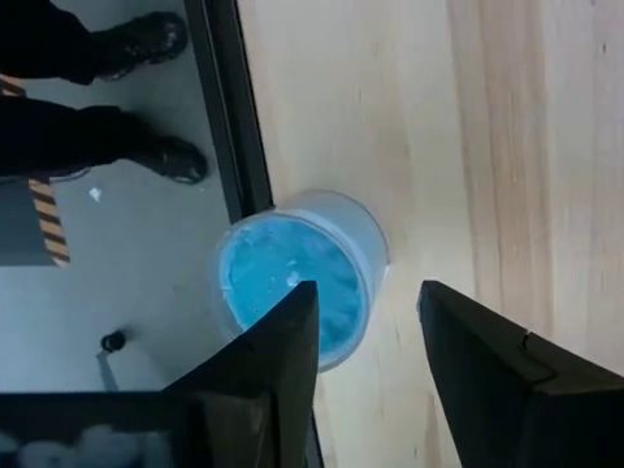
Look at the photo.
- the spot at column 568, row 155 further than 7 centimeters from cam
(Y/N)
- Y
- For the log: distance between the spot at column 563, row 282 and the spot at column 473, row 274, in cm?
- 2.9 centimeters
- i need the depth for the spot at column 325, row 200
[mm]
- 143 millimeters
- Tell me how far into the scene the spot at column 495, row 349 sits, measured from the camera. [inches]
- 2.7 inches
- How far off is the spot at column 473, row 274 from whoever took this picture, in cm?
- 14.5 centimeters
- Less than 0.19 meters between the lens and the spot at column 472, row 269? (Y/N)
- Y
